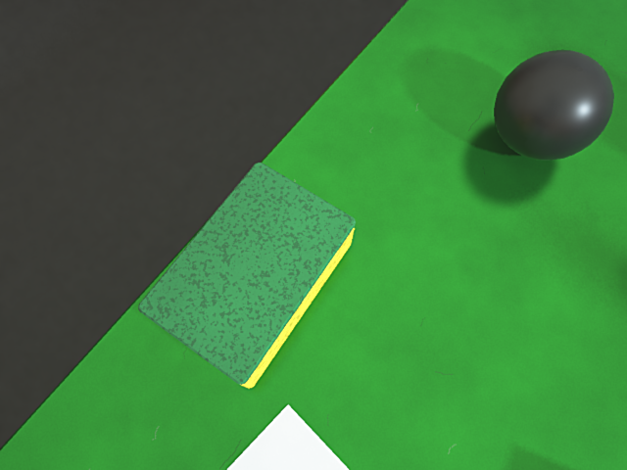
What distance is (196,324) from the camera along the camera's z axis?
23.3 cm

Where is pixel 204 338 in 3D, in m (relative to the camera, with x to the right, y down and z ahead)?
(-0.055, 0.052, 0.230)

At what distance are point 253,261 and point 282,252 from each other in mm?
17

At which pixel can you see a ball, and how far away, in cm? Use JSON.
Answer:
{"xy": [554, 105], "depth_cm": 25.7}

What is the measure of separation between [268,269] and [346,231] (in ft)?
0.156

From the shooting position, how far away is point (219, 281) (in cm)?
24.2

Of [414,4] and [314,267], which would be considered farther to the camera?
[414,4]

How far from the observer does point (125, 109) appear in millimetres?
1185

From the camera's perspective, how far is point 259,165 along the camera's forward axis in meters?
0.268

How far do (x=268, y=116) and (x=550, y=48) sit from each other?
0.897 m

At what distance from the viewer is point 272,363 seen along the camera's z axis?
26.0cm

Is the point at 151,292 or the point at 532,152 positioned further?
the point at 532,152

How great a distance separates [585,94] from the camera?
253mm

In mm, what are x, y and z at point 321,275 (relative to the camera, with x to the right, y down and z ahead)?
(5, 22, 251)

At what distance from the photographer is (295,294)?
239 mm

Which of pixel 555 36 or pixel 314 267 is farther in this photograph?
pixel 555 36

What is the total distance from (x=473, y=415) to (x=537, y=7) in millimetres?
316

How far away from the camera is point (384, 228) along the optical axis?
0.292m
